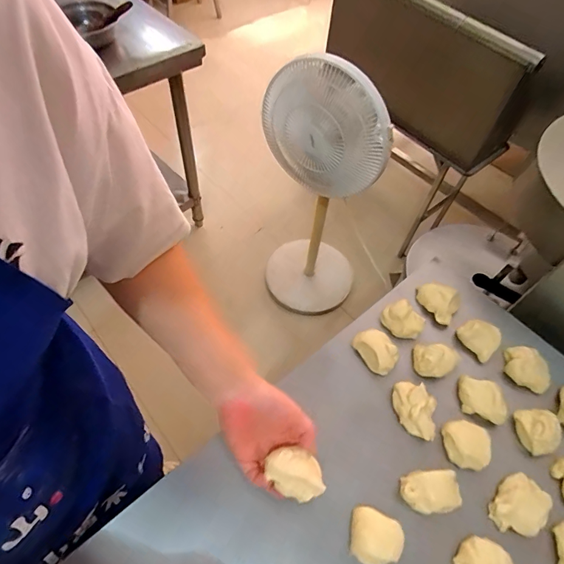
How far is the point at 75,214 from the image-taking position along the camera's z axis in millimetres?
260

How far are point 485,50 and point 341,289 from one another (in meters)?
0.904

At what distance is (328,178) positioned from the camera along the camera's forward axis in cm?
98.0

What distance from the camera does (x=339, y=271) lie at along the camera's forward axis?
1.655m

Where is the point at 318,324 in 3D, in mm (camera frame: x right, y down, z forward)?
(145, 169, 1567)

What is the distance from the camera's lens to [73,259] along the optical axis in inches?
10.60

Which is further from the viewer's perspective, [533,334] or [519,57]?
[519,57]

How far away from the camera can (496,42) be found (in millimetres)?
1102

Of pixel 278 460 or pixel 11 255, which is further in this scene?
pixel 278 460

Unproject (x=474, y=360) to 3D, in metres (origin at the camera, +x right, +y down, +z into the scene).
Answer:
(0.310, 0.126, 0.629)

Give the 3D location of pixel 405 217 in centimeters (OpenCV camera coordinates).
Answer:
(55.1, -28.8, 174.4)

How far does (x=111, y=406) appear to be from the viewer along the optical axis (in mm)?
501

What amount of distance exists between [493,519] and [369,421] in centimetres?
19.1

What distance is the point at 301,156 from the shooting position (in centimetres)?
98.8

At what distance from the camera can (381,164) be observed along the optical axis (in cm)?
91.4

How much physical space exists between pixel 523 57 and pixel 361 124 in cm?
55.3

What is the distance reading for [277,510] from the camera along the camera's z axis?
597mm

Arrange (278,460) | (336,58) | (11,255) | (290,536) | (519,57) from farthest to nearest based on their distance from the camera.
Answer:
(519,57) > (336,58) > (290,536) > (278,460) > (11,255)

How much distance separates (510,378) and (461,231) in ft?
2.185

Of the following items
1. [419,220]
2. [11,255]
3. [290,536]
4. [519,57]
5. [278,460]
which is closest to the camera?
[11,255]

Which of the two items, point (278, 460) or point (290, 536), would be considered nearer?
point (278, 460)

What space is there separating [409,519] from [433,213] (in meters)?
1.316

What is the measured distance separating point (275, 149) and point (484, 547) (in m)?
0.937
